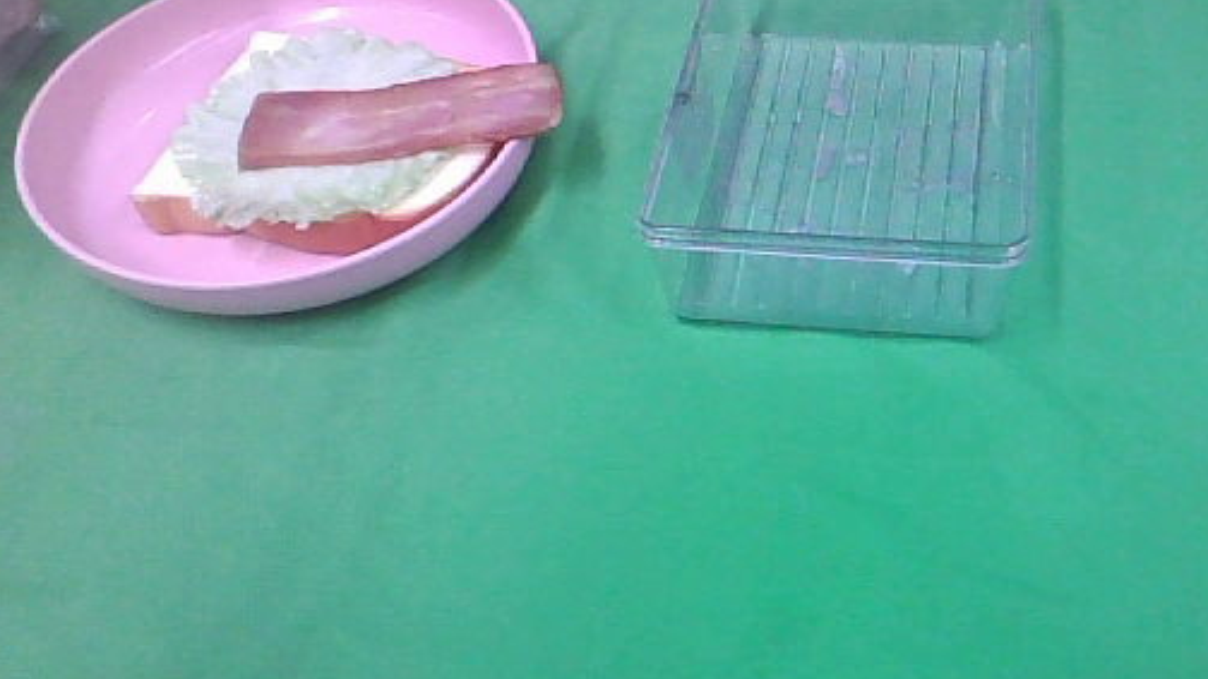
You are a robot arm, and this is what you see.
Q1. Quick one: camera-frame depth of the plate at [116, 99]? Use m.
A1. 0.505 metres, roughly.

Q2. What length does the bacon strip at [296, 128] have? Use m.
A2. Around 0.116 metres long.

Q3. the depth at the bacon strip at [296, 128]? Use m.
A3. Roughly 0.437 metres.

